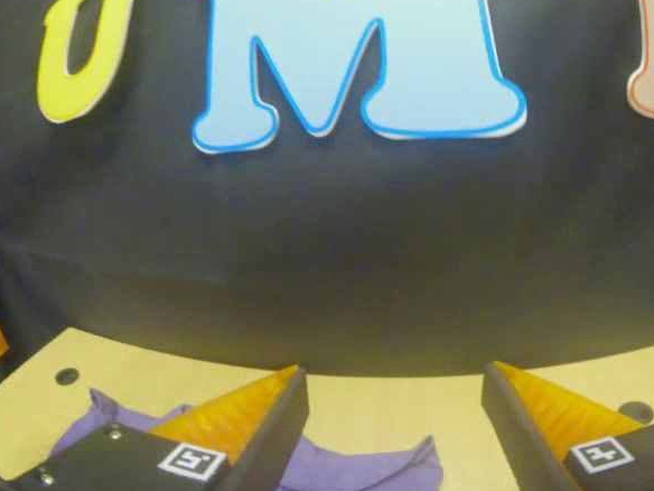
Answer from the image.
Operator: How far is the surface at (109, 62) from where the picture was taken?
Robot: 14.6 inches.
Operator: Give the depth of the surface at (262, 166) relative to the camera.
Robot: 14.4 inches.
Operator: Please determine whether the surface at (220, 280) is closer to the camera than the surface at (178, 83).
Robot: Nope.
